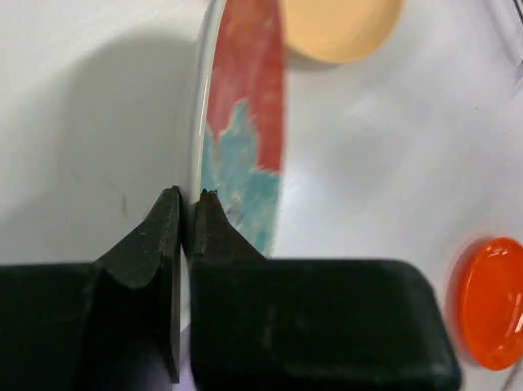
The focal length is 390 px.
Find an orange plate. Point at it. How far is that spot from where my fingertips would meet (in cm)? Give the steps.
Where the fingertips would meet: pixel (194, 201), depth ~ 14.9 cm
Orange plate: pixel (492, 287), depth ~ 46.1 cm
Ahead = object depth - fingertip depth = 46.1 - 14.9 = 31.2 cm
Right of the fingertips ~ 34.2 cm
Down from the fingertips ~ 14.2 cm
Straight-line distance = sqrt(ahead**2 + right**2 + down**2) = sqrt(31.2**2 + 34.2**2 + 14.2**2) = 48.4 cm
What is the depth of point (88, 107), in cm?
27.3
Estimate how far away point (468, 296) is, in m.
0.438
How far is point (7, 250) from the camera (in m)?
0.248
